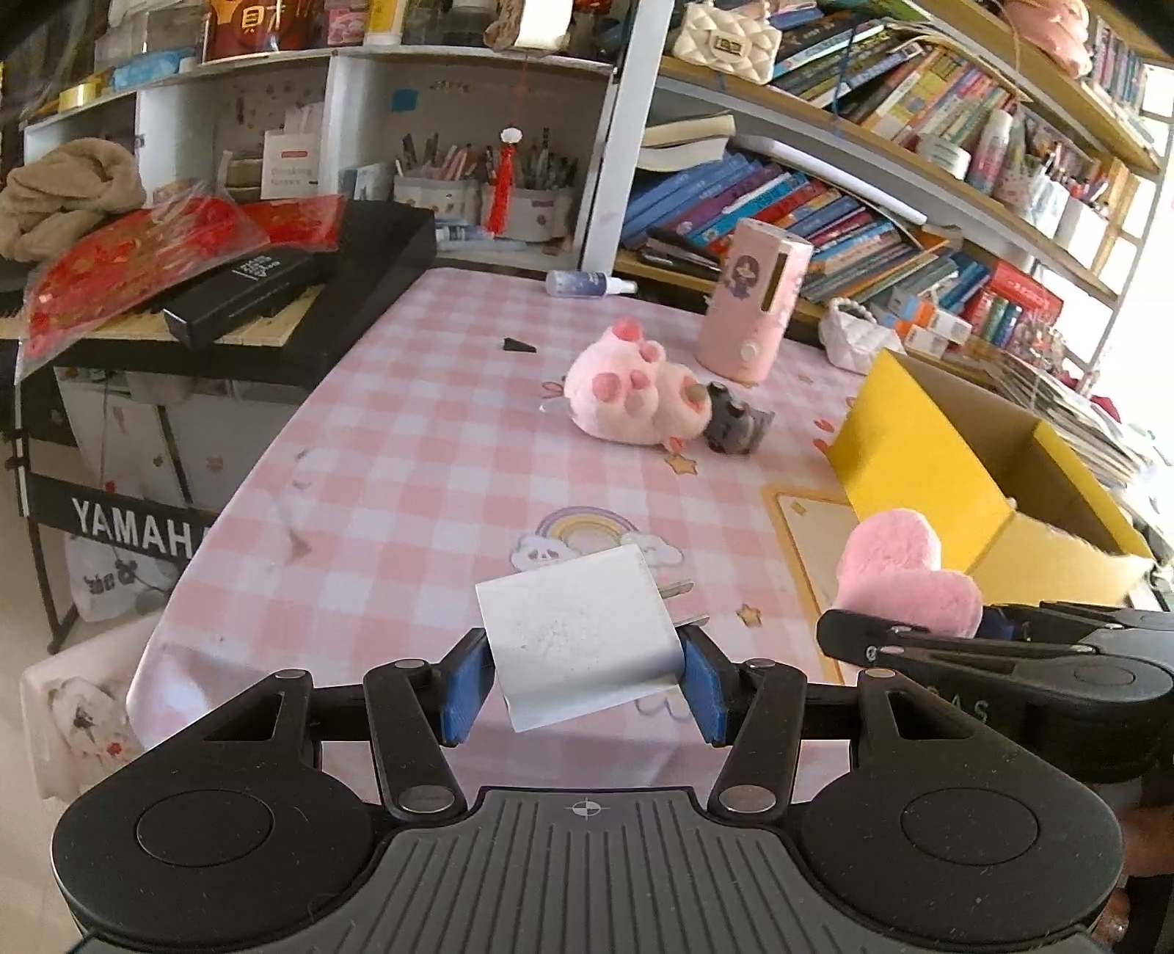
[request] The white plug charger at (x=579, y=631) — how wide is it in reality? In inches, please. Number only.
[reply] 1.8
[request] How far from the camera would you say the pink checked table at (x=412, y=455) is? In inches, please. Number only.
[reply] 14.2
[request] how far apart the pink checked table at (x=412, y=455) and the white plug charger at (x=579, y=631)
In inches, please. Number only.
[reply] 10.3
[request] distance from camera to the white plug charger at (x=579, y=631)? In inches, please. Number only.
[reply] 5.4
